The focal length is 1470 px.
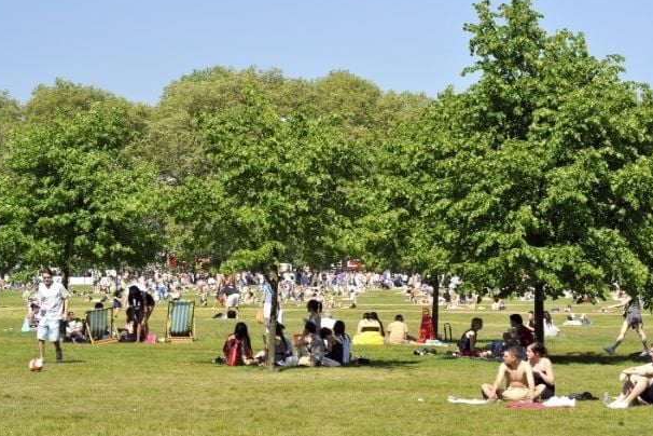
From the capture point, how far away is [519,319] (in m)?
33.8

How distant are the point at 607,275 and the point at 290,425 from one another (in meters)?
15.9

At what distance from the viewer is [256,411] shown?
67.9 ft

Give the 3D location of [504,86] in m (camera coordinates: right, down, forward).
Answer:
(4.08, -3.00, 33.65)

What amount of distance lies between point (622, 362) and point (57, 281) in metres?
13.2

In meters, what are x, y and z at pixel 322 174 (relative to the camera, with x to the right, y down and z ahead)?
(-0.07, -0.85, 28.68)

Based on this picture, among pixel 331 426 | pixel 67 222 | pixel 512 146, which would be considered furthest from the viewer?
pixel 67 222

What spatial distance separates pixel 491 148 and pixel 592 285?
3.88 m

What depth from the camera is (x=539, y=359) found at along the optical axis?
896 inches

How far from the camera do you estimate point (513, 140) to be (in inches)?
1304

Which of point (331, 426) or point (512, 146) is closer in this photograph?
point (331, 426)

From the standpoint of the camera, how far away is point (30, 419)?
19.3m

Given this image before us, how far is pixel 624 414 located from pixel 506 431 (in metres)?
2.73

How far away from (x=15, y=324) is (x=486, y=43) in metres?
23.8

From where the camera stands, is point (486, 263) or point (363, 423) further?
point (486, 263)

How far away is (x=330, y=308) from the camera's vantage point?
7194 centimetres

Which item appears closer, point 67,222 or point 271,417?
point 271,417

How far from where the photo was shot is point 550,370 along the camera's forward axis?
22.6m

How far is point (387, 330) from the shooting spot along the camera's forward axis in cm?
4722

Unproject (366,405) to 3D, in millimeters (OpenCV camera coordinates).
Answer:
(601, 2781, 21913)

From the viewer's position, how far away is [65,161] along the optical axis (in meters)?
43.5

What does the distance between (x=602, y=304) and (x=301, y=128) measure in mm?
50693

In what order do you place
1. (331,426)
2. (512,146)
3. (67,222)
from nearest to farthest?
(331,426) < (512,146) < (67,222)
